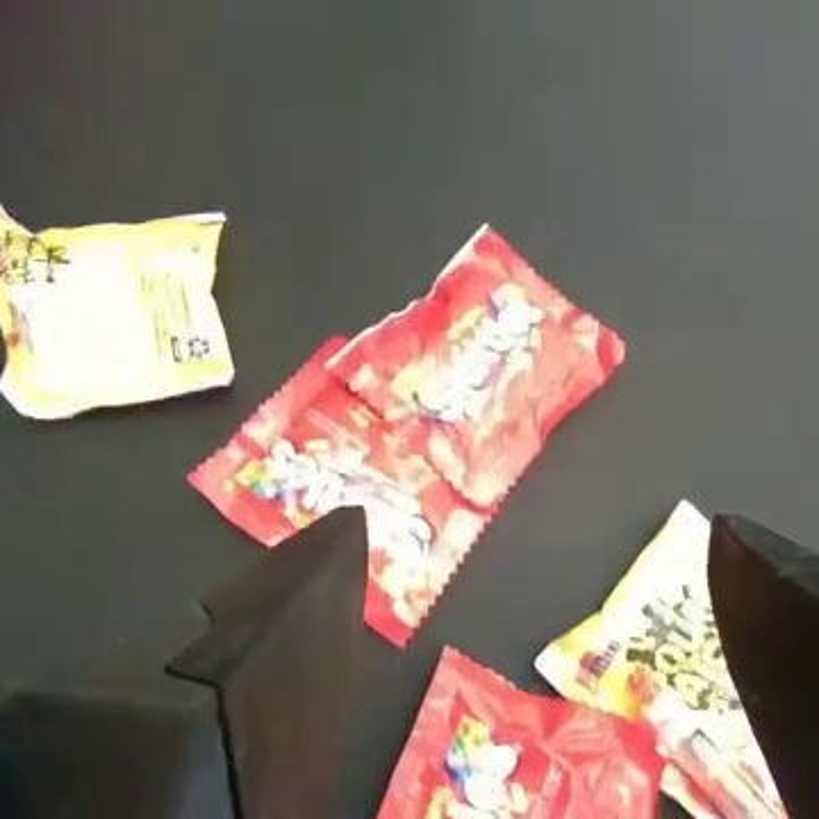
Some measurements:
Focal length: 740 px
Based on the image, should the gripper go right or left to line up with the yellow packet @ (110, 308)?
left
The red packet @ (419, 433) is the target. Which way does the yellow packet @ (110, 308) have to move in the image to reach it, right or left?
right
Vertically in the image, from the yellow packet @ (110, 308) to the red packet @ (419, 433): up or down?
down
